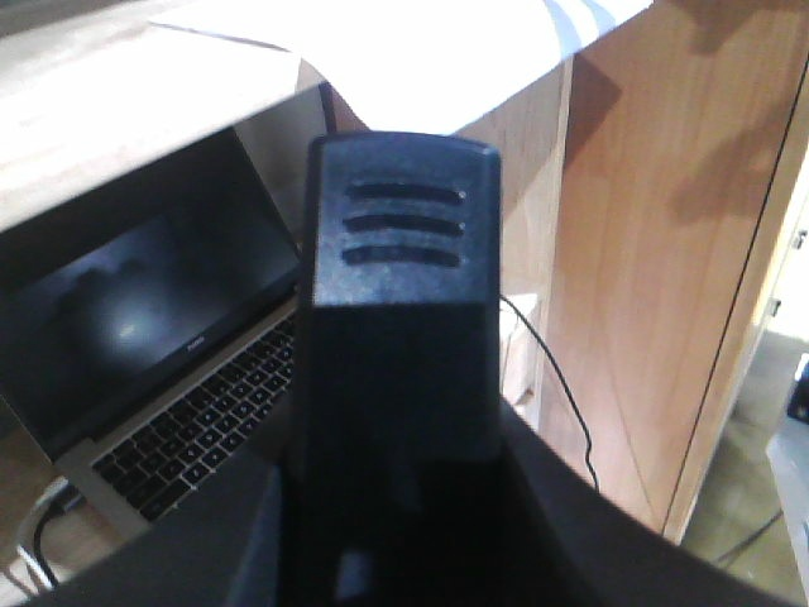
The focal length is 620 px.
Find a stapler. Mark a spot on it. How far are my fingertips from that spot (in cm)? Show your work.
Where the fingertips would meet: at (389, 431), depth ≈ 12.0 cm
Stapler: at (400, 253), depth ≈ 9.6 cm
Forward = object depth - fingertip depth = 9.6 - 12.0 = -2.4 cm
Right of the fingertips ≈ 0.2 cm
Down from the fingertips ≈ -3.3 cm
Distance = sqrt(forward^2 + right^2 + down^2) = sqrt((-2.4)^2 + 0.2^2 + (-3.3)^2) = 4.1 cm
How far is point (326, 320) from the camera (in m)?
0.092
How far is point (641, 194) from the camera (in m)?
0.734
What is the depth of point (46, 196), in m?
0.245
